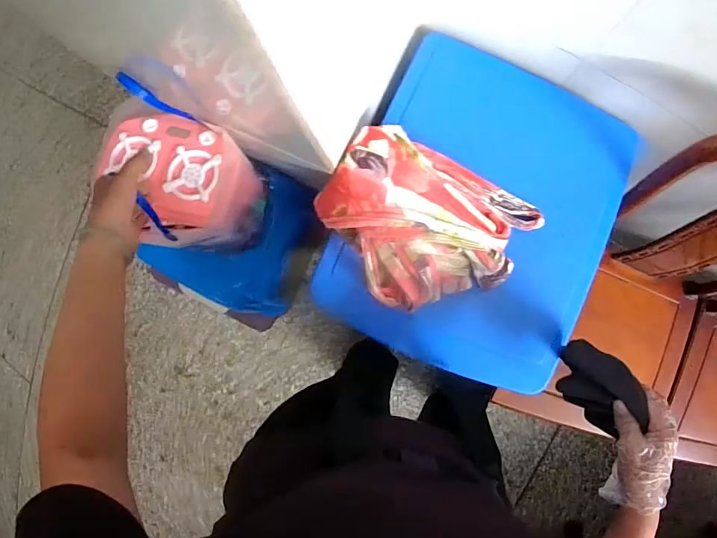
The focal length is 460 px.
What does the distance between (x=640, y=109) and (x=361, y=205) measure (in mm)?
411

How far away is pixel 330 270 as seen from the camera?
626 millimetres

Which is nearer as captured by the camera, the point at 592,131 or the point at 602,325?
the point at 592,131

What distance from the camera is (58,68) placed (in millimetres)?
1374

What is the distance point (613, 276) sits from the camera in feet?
2.831

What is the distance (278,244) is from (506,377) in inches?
17.88

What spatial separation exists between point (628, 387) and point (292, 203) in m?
0.615

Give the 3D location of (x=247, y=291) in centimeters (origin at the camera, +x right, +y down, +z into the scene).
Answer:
(-20.8, 4.4, 84.4)

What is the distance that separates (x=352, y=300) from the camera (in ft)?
2.058

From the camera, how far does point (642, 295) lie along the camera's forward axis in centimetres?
85.8

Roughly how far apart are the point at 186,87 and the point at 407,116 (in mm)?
312

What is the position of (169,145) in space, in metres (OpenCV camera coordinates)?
(-0.255, -0.156, 0.558)

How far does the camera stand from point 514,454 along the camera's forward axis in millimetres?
1278

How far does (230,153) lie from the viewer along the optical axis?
22.03 inches

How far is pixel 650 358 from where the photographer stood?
856 millimetres

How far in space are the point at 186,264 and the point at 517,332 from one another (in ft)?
1.863

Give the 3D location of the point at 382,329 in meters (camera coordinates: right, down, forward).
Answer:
(0.032, 0.083, 0.630)

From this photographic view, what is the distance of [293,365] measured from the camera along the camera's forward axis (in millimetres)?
1342

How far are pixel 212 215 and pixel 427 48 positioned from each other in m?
0.387
